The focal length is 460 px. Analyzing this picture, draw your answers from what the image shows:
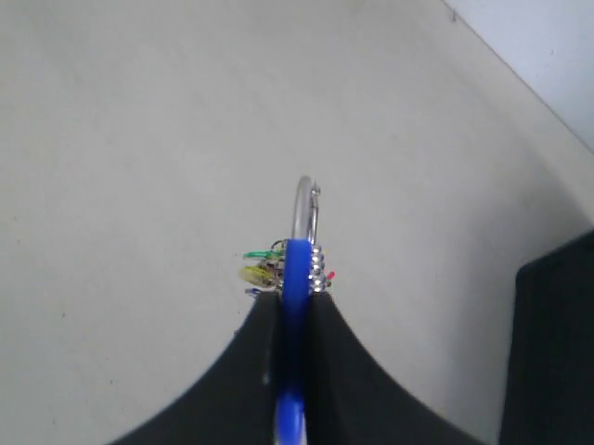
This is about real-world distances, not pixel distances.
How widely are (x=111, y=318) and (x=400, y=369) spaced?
0.238 meters

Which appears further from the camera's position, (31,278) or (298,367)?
(31,278)

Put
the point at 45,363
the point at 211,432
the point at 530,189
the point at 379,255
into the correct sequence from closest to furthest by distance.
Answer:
the point at 211,432 < the point at 45,363 < the point at 379,255 < the point at 530,189

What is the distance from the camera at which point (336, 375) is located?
78mm

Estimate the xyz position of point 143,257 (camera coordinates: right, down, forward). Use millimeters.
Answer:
(-129, 46, 388)

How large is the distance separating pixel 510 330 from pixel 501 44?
302 mm

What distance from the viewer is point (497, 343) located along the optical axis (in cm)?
39.9

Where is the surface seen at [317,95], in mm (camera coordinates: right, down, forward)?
(23, -110, 471)

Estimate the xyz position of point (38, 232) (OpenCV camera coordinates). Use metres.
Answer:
(-0.214, 0.025, 0.385)

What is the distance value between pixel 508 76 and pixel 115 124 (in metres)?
0.416

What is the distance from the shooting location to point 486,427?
0.373 meters

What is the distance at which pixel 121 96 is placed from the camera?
0.442 m

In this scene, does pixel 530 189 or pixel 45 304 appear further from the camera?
pixel 530 189

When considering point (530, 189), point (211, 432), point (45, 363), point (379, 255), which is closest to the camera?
point (211, 432)

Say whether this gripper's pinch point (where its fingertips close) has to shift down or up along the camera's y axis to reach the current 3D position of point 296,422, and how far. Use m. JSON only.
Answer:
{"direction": "down", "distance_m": 0.019}

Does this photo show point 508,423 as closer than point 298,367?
No

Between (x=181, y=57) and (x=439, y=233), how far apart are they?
12.16 inches

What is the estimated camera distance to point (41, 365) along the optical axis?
13.75 inches

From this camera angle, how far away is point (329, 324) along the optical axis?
97 mm

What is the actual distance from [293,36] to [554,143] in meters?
0.298

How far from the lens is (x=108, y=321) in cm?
36.7

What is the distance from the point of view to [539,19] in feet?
1.476

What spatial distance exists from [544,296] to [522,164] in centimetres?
14.0

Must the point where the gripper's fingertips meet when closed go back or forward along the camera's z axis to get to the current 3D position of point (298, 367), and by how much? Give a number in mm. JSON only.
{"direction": "back", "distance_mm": 19}

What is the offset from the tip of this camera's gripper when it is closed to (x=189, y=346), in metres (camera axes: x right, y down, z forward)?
(-0.084, 0.083, 0.247)

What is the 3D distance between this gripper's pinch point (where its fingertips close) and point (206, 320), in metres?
0.274

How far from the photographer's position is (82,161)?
412mm
